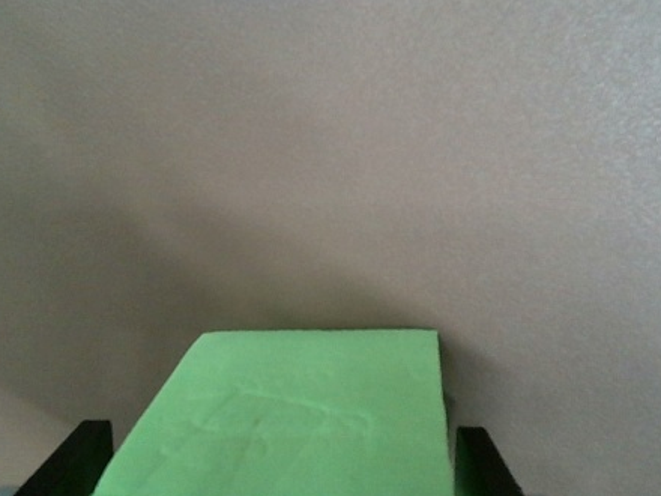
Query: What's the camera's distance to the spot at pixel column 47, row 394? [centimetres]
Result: 16.0 cm
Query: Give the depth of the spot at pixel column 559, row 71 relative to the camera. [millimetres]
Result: 120 mm
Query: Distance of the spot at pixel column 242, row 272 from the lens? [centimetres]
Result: 14.2 cm
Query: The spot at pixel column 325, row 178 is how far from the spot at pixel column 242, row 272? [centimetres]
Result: 3.1 cm
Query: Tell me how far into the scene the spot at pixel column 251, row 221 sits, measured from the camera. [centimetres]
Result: 13.8 cm
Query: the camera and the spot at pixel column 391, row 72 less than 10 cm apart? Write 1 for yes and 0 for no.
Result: 0
